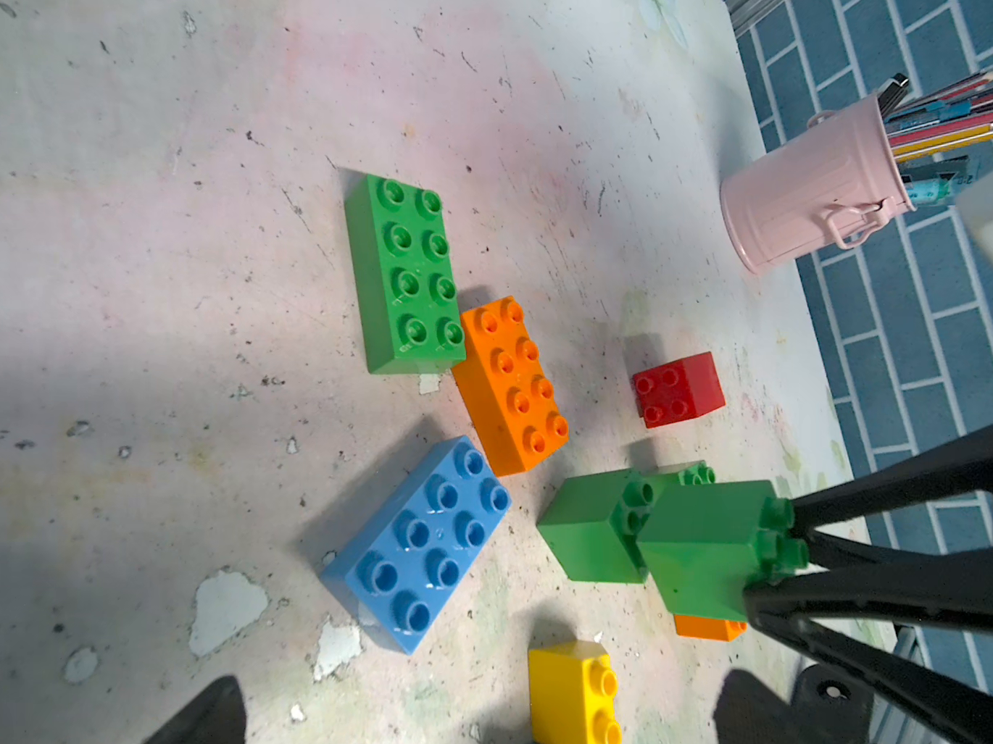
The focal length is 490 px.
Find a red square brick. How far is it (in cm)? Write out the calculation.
Pixel: (678, 390)
Opposite edges: (638, 403), (718, 379)
Span in pixels = √((718 − 638)² + (403 − 379)²) = 84 px
Real span ≈ 4.7 cm
Distance from the camera = focal length × real span / span in pixels = 490 × 4.7 / 84 = 27.4 cm
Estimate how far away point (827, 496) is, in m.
0.166
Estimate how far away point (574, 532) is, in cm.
20.2
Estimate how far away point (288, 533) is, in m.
0.148
